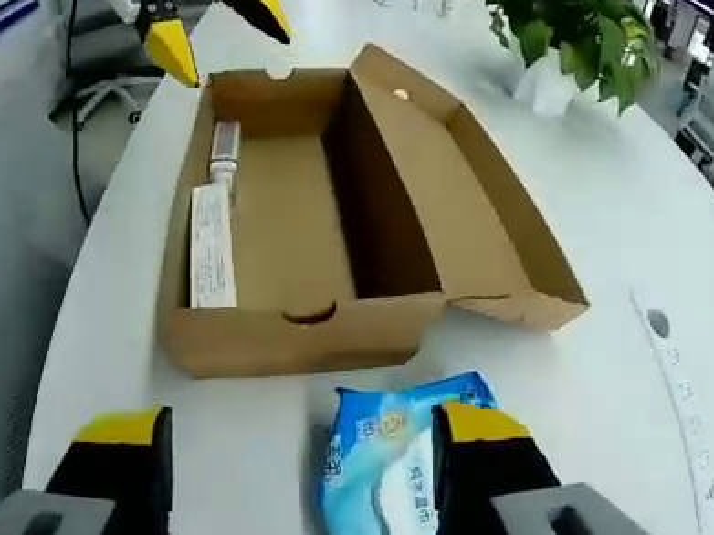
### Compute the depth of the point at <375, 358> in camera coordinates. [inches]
9.8

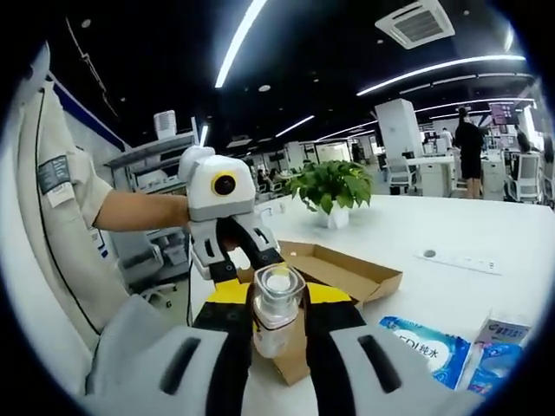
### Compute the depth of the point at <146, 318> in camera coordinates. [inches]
8.7

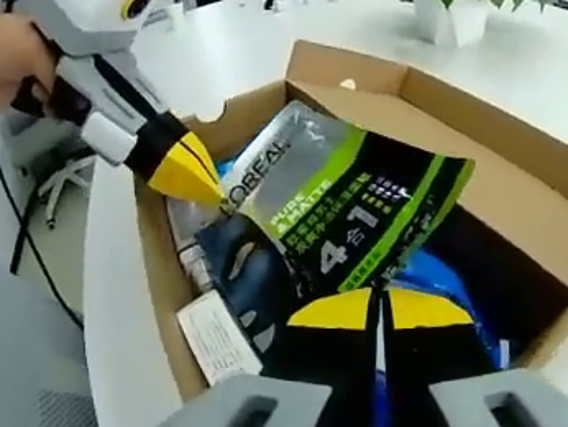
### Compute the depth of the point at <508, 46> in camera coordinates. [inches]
18.6

